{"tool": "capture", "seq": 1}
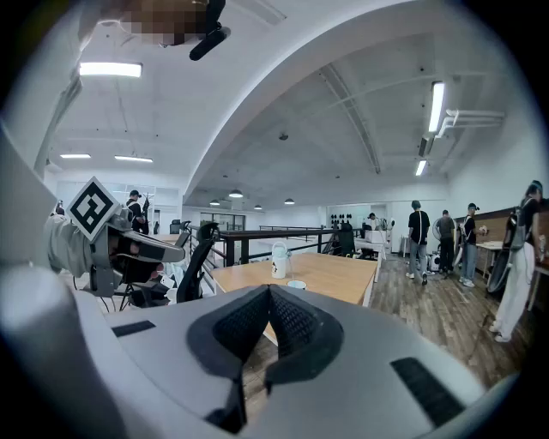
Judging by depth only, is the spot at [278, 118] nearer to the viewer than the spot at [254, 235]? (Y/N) N
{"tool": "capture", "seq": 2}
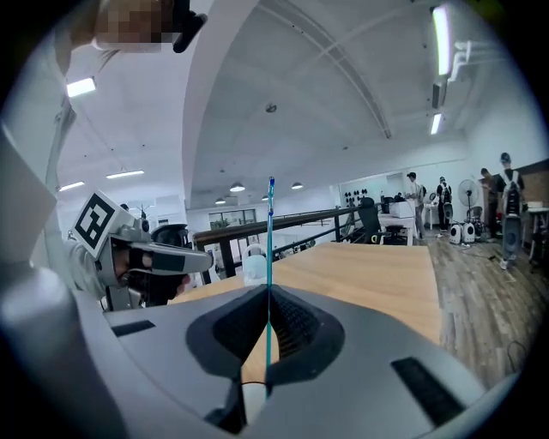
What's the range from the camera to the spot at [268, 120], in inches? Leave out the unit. 109.6
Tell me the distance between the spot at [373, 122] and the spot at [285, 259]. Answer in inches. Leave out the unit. 185.7
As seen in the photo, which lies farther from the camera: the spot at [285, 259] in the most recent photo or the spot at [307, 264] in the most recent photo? spot at [285, 259] in the most recent photo
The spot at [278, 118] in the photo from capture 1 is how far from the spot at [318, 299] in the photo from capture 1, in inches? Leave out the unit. 135.6
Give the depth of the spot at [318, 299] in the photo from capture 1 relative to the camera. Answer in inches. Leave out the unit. 3.3
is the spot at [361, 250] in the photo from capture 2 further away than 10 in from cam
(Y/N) Y
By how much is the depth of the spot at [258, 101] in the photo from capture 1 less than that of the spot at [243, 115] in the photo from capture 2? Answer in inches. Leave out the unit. 63.8
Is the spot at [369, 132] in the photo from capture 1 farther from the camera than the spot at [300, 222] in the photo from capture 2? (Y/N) Y
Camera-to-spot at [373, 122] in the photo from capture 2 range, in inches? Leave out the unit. 106.6
